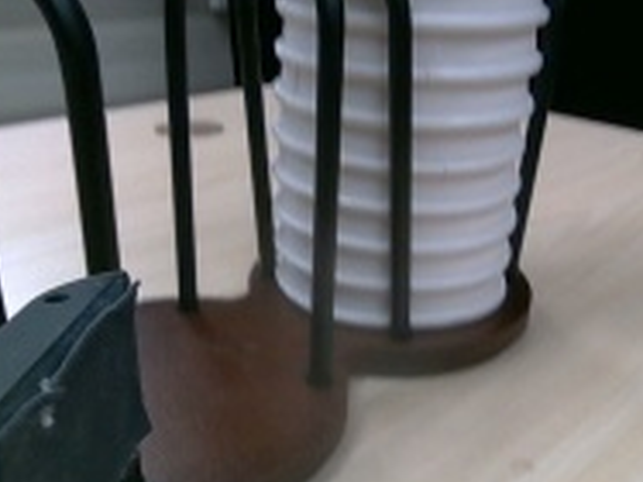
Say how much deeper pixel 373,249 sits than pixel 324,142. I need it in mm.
45 mm.
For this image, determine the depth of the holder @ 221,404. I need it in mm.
209 mm.
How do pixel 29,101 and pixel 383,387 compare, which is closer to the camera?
Pixel 383,387.
